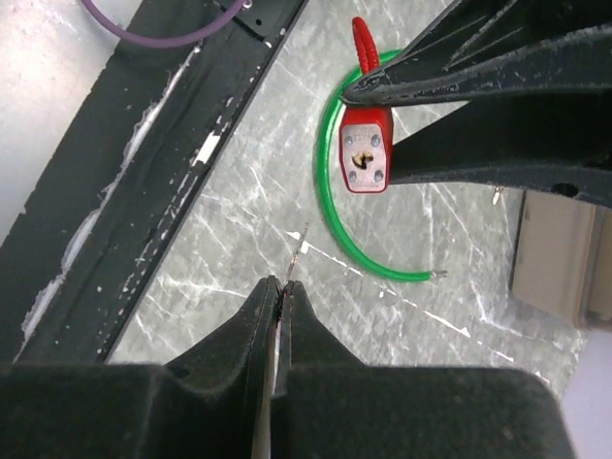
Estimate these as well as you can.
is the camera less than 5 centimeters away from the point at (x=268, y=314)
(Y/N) N
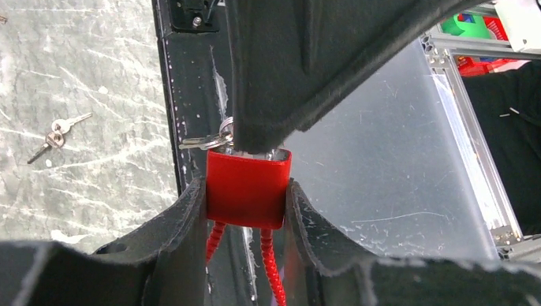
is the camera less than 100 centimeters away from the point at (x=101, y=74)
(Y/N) Y
